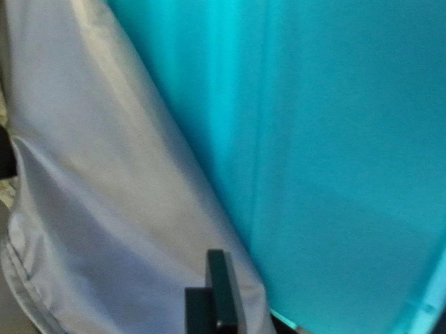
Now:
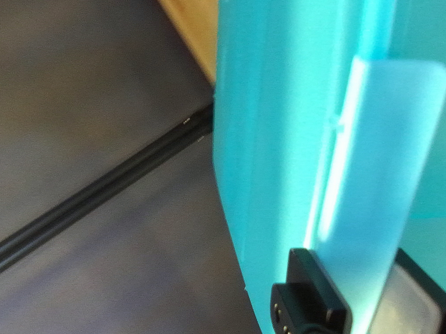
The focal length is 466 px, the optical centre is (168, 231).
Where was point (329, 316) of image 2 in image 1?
on the gripper
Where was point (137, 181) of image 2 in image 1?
out of view
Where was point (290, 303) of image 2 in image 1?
on the gripper
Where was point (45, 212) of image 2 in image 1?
out of view
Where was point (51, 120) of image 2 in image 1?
out of view
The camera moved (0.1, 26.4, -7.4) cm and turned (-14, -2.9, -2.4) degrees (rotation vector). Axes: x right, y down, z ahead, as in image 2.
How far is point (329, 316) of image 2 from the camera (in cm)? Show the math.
In image 1: it moves with the camera, so can't triangulate
Depth by eye ~ 11.9 cm
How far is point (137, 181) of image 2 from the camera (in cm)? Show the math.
In image 1: out of view, so can't triangulate
Depth by eye ~ 82.5 cm
